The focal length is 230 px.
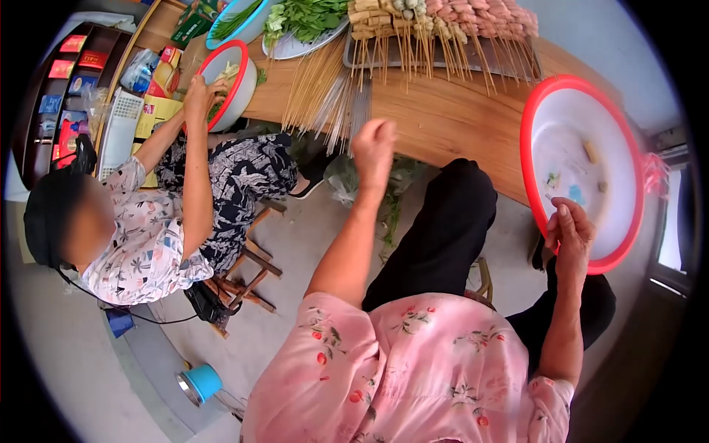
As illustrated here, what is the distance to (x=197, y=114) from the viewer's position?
1.194 feet

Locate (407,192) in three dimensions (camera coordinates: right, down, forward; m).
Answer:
(0.186, -0.091, 0.719)

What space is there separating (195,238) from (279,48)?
61.2cm

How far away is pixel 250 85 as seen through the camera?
564 millimetres

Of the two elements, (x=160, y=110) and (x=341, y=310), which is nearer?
(x=341, y=310)

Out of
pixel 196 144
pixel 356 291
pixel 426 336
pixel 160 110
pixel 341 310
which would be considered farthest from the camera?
pixel 160 110

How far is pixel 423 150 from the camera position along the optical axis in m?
0.448

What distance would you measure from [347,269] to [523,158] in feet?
1.094

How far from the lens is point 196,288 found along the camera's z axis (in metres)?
0.746

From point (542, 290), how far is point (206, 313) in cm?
125.9

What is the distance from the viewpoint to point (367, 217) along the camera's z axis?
343 millimetres

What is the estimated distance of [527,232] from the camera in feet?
1.964

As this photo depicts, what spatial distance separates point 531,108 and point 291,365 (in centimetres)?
48.1

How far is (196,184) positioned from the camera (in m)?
0.395

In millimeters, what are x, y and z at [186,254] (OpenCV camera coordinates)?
(-367, 76, 411)

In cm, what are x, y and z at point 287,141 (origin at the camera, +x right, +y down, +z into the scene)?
(-15.0, -19.0, 50.8)

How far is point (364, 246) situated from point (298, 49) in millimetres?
622

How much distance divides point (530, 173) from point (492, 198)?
0.089m

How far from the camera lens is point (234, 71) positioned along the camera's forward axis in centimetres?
61.7

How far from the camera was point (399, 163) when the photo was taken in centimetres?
67.4

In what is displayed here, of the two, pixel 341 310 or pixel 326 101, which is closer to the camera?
pixel 341 310

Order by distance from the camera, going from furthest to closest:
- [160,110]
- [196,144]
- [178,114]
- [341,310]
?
[160,110]
[178,114]
[196,144]
[341,310]

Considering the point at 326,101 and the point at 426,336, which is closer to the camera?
the point at 426,336
